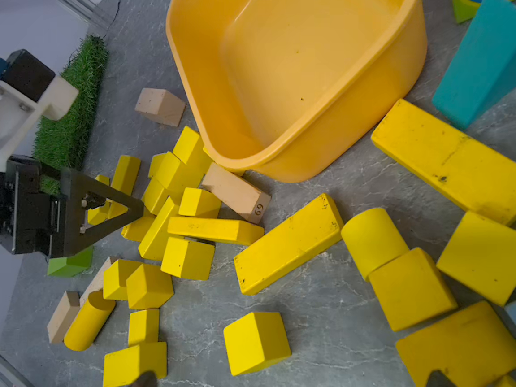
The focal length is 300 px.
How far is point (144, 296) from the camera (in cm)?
27.5
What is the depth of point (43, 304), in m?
0.470
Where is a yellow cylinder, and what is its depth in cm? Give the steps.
Location: (374, 242)
Opposite edges: (357, 215), (386, 263)
Apparent size = sqrt((386 - 357)**2 + (263 - 215)**2) = 56 px
True size ~ 2.9 cm
Depth = focal length * true size / apparent size = 300 * 2.9 / 56 = 15.5 cm
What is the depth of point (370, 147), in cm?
21.1
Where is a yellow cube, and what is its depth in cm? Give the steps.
Location: (255, 335)
Opposite edges: (226, 348), (285, 334)
Apparent size = sqrt((285 - 226)**2 + (348 - 334)**2) = 61 px
True size ~ 4.1 cm
Depth = focal length * true size / apparent size = 300 * 4.1 / 61 = 20.2 cm
